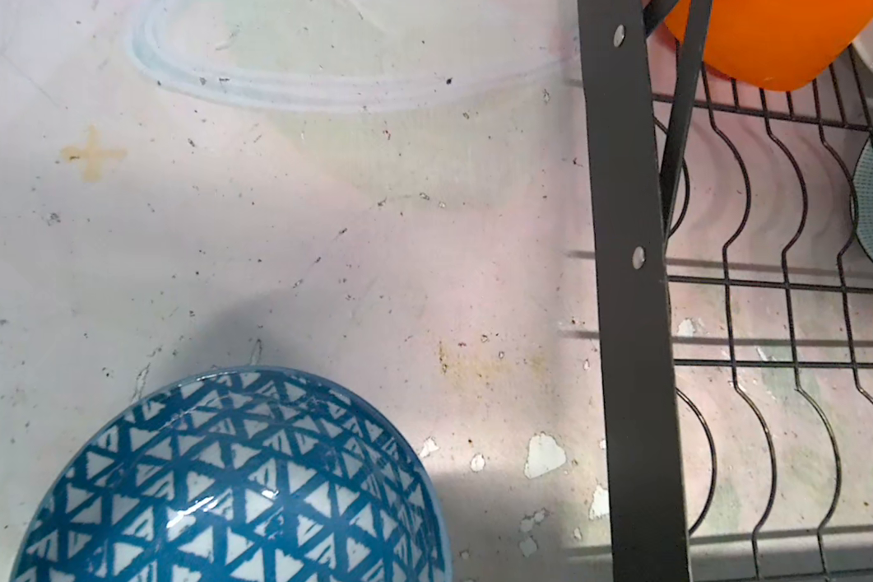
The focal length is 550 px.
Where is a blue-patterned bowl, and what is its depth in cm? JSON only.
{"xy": [243, 519], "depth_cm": 19.9}
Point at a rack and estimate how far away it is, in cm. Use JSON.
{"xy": [836, 410], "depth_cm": 28.9}
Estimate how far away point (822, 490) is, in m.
0.28
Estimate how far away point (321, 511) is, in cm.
20.1
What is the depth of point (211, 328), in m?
0.23
